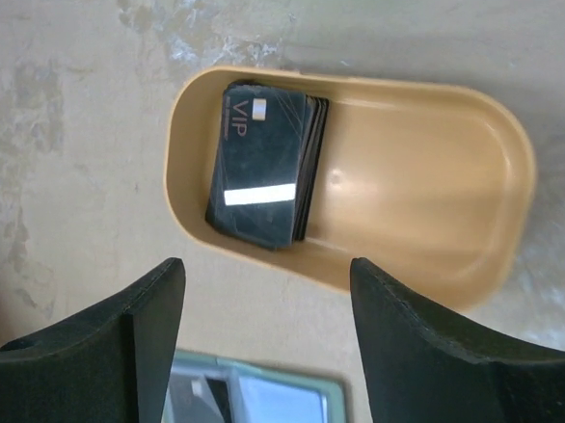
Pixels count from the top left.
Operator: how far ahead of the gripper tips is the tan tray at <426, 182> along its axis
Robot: Approximately 6.9 centimetres.
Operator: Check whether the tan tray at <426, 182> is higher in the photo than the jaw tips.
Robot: Yep.
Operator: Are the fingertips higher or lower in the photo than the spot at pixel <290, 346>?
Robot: Higher.
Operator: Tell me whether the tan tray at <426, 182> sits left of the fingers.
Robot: Nope.
